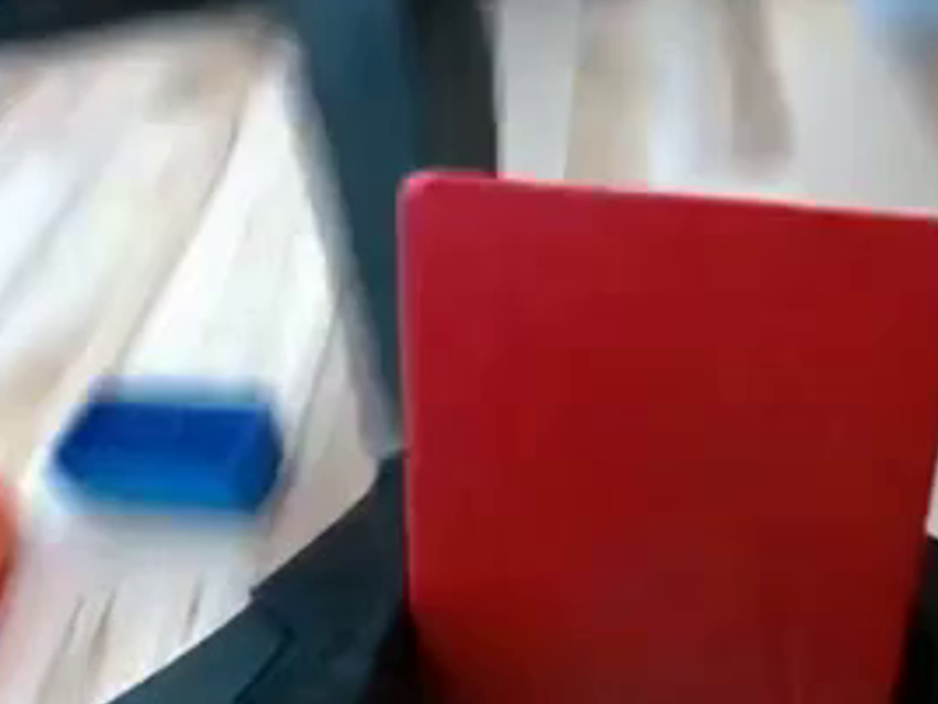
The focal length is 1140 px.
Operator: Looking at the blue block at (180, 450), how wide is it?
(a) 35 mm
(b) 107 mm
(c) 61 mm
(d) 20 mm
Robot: a
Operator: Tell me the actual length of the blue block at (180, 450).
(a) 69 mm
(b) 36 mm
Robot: a
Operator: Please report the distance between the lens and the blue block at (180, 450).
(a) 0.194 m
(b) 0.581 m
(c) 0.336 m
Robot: c
